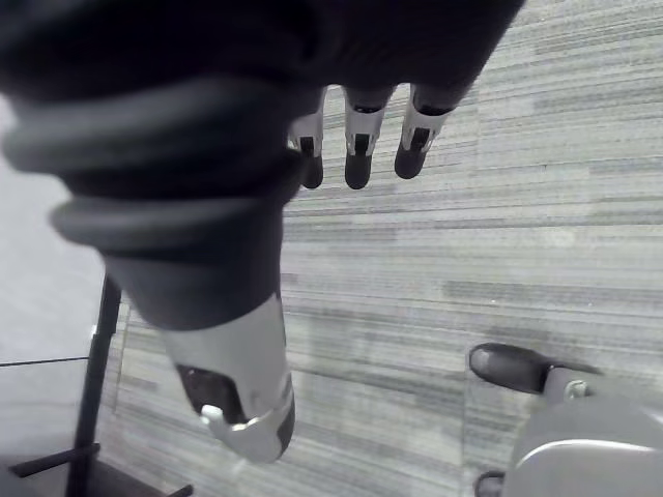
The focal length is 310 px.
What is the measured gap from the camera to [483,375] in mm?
555

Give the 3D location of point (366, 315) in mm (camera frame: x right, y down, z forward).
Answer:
(94, 122, 675)

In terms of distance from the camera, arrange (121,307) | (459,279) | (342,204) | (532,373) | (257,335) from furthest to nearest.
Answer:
(121,307), (342,204), (459,279), (532,373), (257,335)

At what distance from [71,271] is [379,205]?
861 millimetres

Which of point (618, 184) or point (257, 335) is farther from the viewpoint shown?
point (618, 184)

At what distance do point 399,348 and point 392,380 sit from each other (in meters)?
0.07

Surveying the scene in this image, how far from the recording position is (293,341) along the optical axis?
0.74m

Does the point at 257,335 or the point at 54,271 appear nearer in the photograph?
the point at 257,335

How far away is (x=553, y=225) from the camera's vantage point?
0.56 m

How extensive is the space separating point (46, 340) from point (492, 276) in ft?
3.58

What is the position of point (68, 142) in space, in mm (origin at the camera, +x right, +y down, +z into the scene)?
(-31, -14, 38)

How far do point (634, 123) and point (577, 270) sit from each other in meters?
0.28

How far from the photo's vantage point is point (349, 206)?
0.75 m

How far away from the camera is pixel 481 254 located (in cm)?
60.3

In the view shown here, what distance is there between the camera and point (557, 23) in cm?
62.9

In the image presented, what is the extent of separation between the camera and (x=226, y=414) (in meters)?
0.07

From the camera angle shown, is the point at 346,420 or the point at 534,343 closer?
the point at 534,343

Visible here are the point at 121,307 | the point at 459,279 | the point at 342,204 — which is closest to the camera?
the point at 459,279

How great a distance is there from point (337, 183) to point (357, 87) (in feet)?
2.44

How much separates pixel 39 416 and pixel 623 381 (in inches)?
50.06

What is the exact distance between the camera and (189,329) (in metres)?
0.06

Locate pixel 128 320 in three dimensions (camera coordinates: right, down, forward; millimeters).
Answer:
(-635, 202, 1024)

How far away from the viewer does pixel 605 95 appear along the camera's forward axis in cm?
56.8
